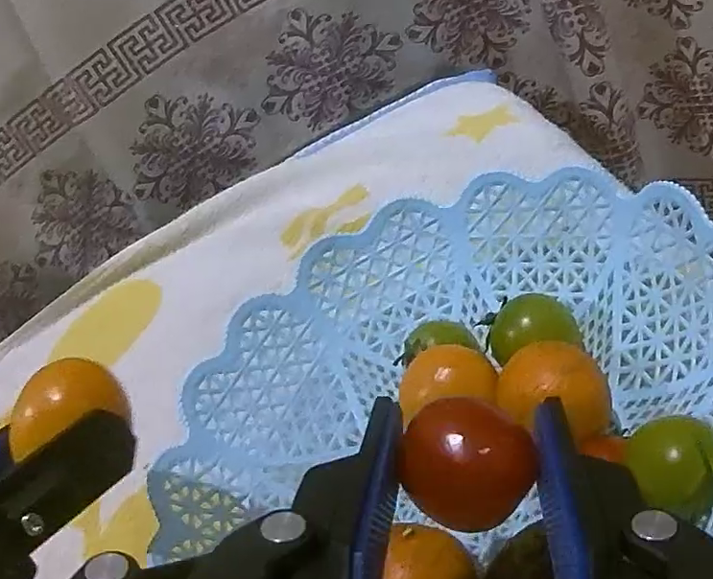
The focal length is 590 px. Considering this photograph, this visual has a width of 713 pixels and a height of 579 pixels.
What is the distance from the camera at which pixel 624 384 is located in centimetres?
19.5

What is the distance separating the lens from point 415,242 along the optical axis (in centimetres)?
25.7

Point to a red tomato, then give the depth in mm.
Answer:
(466, 459), 108 mm

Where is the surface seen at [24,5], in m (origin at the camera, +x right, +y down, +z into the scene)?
(-0.329, -0.258, 0.450)

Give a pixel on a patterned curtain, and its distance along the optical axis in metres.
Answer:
(276,23), 0.510 metres

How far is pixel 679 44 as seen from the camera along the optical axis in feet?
1.51

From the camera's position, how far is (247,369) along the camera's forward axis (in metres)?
0.24

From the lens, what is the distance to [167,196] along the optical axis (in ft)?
1.93

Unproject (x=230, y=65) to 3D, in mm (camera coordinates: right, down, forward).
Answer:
(-126, -210, 529)

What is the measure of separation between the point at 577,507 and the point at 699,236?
0.13 metres

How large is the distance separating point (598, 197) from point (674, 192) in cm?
3.6

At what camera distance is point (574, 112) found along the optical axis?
510 millimetres

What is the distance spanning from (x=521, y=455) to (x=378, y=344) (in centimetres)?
14.7

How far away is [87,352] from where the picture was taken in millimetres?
462

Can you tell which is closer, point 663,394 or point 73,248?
point 663,394

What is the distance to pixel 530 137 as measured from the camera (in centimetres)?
34.5

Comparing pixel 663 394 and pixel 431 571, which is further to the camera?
pixel 663 394

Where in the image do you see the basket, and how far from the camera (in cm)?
[661,254], 18.8 cm

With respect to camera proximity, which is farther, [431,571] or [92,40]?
[92,40]

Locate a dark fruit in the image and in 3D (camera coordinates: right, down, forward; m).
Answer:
(523, 576), at (0.041, 0.077, 0.139)

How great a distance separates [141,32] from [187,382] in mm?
401
